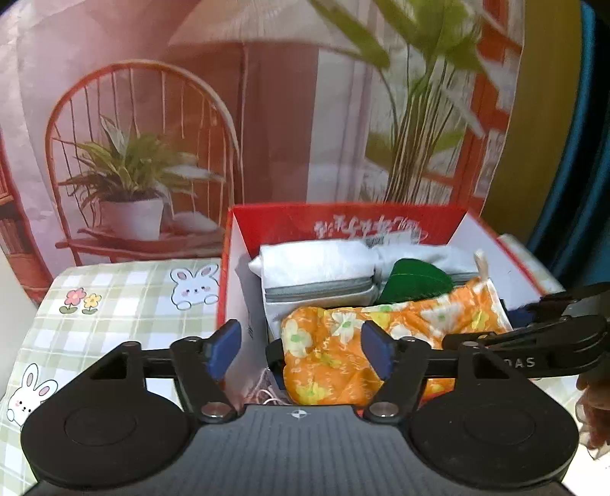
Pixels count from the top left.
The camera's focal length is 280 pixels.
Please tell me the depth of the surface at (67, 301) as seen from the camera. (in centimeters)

Approximately 32.1 centimeters.

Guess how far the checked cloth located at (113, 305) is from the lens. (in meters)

It's about 0.331 meters away.

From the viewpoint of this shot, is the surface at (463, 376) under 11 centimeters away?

yes

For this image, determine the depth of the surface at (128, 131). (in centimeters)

Roughly 36.8 centimeters.

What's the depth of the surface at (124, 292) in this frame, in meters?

Depth: 0.354 meters.

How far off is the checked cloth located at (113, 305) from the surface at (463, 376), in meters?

0.406 meters

